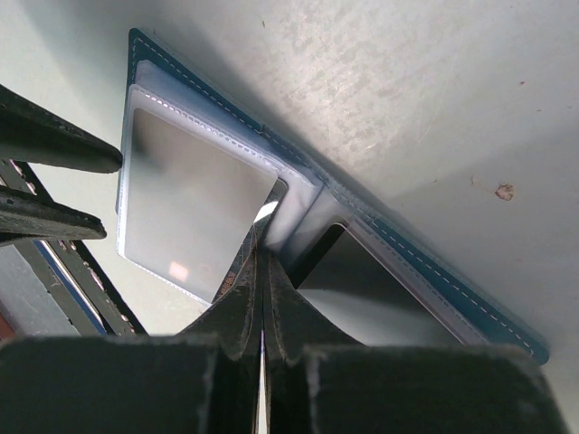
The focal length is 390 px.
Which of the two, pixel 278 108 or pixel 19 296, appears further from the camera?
pixel 19 296

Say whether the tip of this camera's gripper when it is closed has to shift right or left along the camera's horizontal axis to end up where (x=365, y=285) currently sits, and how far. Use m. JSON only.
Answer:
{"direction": "right", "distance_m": 0.033}

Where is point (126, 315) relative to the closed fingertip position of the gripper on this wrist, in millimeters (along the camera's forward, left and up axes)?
(127, 109, -54)

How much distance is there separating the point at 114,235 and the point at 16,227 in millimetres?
101

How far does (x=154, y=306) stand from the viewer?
24.1 centimetres

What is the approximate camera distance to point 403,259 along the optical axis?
111 mm

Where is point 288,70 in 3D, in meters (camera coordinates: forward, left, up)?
(0.108, 0.000, 0.041)

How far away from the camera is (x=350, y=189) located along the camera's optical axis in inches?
4.52

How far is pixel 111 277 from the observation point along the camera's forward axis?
0.258 m

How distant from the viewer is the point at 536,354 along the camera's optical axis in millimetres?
106

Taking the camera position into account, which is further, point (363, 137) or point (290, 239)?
point (290, 239)

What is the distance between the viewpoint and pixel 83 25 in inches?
5.76

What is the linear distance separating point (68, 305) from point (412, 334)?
31.8 cm

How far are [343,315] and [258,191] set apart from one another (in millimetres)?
50

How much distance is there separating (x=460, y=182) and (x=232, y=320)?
0.064 meters

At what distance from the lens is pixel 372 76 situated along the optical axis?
0.096 metres

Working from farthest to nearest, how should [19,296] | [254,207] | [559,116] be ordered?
[19,296] > [254,207] > [559,116]

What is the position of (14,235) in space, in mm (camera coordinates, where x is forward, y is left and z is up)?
(130, 97, -6)

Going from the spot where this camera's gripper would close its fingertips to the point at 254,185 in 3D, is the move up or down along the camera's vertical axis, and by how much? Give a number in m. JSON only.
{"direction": "up", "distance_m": 0.027}

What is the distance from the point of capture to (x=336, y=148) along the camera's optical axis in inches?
4.39

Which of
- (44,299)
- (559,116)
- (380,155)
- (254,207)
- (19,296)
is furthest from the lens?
(19,296)

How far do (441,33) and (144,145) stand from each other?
0.094 metres

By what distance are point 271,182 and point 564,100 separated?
2.80 inches

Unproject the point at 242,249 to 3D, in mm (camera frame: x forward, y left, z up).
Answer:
(138, 17, -11)

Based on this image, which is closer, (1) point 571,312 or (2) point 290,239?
(1) point 571,312

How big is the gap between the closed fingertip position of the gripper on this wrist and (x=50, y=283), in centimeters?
27.5

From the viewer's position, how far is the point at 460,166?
0.096m
